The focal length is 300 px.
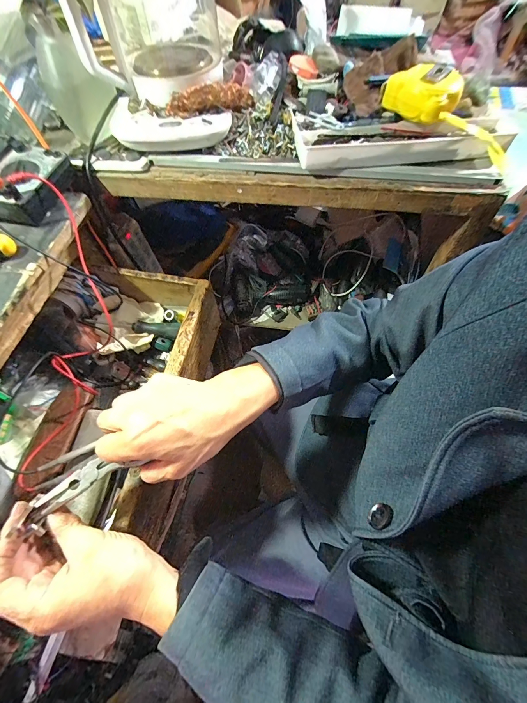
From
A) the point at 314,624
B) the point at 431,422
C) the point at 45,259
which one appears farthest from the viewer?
the point at 45,259

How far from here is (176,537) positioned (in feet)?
1.68

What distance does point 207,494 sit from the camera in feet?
1.86

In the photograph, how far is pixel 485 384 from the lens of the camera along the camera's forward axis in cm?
20.2

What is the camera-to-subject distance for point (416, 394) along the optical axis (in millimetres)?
232

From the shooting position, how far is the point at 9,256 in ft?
1.21

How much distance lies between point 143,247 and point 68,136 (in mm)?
194

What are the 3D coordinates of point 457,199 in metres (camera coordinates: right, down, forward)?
(0.247, -0.193, 0.381)

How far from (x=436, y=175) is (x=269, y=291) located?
41.2cm

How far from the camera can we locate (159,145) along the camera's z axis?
41.1cm

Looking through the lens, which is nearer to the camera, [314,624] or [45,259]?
[314,624]

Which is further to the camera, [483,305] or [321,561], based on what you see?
[321,561]

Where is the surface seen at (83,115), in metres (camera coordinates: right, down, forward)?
(-0.261, -0.342, 0.433)

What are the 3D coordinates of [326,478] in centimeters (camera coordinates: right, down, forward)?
(10.1, 20.5, 48.3)

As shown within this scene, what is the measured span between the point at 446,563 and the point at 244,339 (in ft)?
2.63

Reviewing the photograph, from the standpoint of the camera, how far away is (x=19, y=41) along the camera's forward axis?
0.46 m

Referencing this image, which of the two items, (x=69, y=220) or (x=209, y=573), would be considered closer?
(x=209, y=573)

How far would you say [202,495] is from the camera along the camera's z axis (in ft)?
1.85

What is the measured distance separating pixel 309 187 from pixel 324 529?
494mm

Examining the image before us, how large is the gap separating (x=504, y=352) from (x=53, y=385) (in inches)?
21.84

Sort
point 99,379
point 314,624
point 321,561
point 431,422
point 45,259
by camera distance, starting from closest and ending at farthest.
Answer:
point 431,422
point 314,624
point 45,259
point 321,561
point 99,379

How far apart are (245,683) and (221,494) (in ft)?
1.13

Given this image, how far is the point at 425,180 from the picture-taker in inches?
15.07
